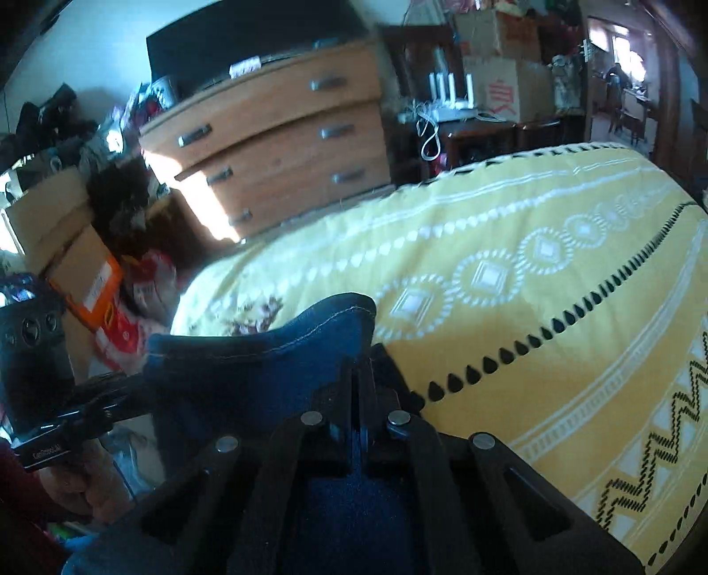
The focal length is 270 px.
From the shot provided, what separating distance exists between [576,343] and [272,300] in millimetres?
311

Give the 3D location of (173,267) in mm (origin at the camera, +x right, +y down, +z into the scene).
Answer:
(-701, -112, 890)

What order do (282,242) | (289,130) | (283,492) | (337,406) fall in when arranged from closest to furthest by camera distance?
(283,492), (337,406), (282,242), (289,130)

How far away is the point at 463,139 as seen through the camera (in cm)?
85.9

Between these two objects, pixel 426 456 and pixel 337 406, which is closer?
pixel 426 456

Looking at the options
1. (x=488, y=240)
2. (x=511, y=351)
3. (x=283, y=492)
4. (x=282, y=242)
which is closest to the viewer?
(x=283, y=492)

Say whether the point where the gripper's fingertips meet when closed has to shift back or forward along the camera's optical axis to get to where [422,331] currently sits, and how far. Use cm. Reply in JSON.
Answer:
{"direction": "forward", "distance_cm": 9.4}

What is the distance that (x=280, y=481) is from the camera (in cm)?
5.3

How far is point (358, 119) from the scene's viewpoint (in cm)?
79.0

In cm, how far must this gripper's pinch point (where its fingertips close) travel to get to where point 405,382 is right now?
8.6

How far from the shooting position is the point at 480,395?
18.0cm

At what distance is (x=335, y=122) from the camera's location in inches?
30.57

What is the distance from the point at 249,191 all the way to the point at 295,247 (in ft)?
2.17

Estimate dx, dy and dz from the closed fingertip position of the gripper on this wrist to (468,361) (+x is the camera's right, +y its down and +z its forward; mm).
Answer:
(91, 16, 70)

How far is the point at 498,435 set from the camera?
0.16 metres

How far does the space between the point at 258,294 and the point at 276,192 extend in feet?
2.34

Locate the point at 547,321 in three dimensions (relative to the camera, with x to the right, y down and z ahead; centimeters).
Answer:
(17.7, 2.3, 20.2)

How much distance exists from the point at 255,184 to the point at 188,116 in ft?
1.16

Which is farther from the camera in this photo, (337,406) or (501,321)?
(501,321)

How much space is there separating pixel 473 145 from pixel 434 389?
41.57 inches

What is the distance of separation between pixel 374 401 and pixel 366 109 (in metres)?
0.96

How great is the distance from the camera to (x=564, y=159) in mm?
391

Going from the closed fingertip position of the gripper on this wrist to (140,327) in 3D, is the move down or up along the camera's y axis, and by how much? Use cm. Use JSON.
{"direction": "down", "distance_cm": 7.4}

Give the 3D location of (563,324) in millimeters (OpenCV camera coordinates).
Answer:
(194, 27, 195)

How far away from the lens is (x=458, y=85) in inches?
35.31

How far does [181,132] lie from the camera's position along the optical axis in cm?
58.5

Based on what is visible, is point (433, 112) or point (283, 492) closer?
point (283, 492)
